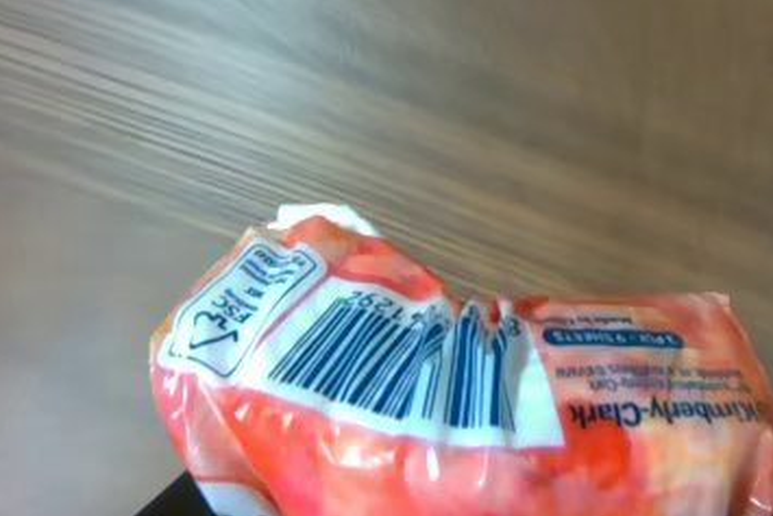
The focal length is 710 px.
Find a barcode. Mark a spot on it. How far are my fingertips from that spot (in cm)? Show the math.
Where the fingertips would meet: at (470, 434), depth: about 9.5 cm
Barcode: at (414, 364), depth: about 6.4 cm
Ahead = object depth - fingertip depth = 6.4 - 9.5 = -3.1 cm
Right of the fingertips: about -0.5 cm
Down from the fingertips: about -1.8 cm
Distance = sqrt(ahead^2 + right^2 + down^2) = sqrt((-3.1)^2 + (-0.5)^2 + (-1.8)^2) = 3.6 cm
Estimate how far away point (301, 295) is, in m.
0.07
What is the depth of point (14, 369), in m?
0.19
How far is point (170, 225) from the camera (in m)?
0.18
